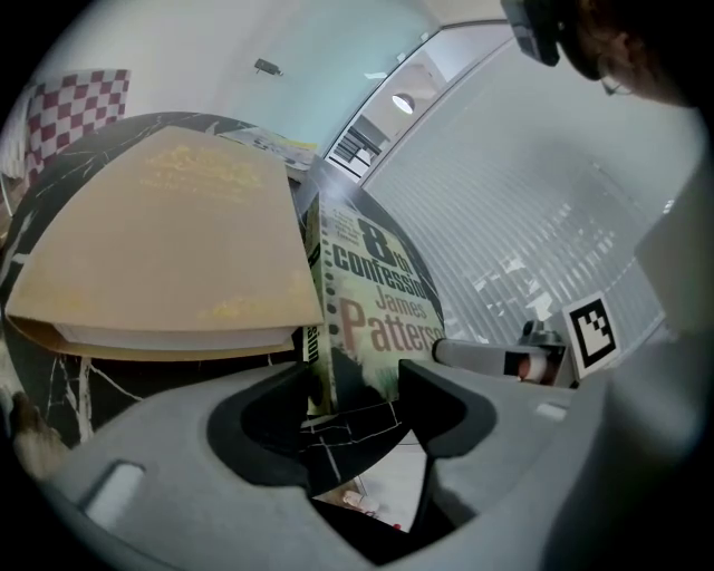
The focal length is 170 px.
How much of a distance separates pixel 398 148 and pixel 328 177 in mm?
512

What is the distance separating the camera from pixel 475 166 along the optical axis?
0.417m

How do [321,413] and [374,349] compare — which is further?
[374,349]

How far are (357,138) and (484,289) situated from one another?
1853mm

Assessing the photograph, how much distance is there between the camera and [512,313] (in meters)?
0.325

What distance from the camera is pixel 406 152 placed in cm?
63.1

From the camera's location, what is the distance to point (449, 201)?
484mm

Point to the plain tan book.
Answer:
(167,245)

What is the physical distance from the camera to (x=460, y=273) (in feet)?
1.447

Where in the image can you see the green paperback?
(379, 301)

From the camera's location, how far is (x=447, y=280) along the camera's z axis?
18.33 inches

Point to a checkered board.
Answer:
(74,112)

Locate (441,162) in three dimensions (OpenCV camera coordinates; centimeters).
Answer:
(31.1, -45.0, 51.0)

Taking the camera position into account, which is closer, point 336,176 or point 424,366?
point 424,366

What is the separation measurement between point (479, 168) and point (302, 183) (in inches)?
21.28

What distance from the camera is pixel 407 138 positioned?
24.89 inches

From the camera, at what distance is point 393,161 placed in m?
0.684

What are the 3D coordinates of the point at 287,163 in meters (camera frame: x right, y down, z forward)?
(-0.137, -0.234, 0.274)

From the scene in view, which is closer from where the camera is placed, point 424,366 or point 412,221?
point 424,366

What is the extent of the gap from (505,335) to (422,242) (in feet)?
1.223
